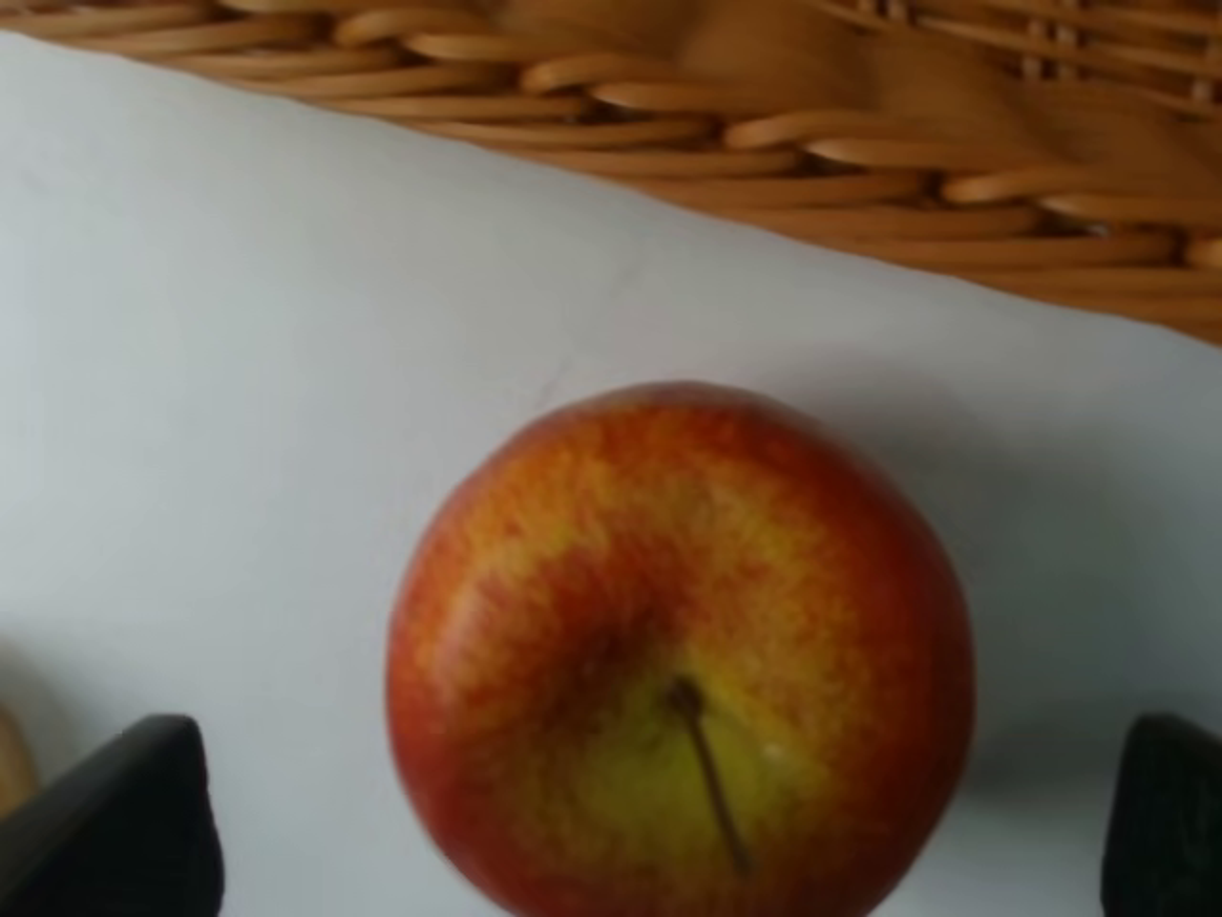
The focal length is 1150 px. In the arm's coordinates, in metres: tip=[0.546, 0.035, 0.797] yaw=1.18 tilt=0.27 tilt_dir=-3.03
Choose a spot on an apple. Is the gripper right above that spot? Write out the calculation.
Apple: pixel (678, 650)
Spot straight below the gripper: (666, 705)
Error right in the image ≈ 0.002 m
Error up in the image ≈ 0.006 m
Image right, in the arm's axes = (cos(yaw), sin(yaw)) = (cos(1.18), sin(1.18)) = (0.381, 0.925)
Image up, in the arm's axes = (-sin(yaw), cos(yaw)) = (-0.925, 0.381)
Move = error right × image right + error up × image up = 0.002 × (0.381, 0.925) + 0.006 × (-0.925, 0.381) = (-0.005, 0.004) m
New position = tip + move = (0.546, 0.035) + (-0.005, 0.004) = (0.541, 0.039) m
Length of the move = √((-0.005)² + 0.004²) = 0.006 m
Lined up (within 0.02 m)? 0.006 < 0.02, so yes
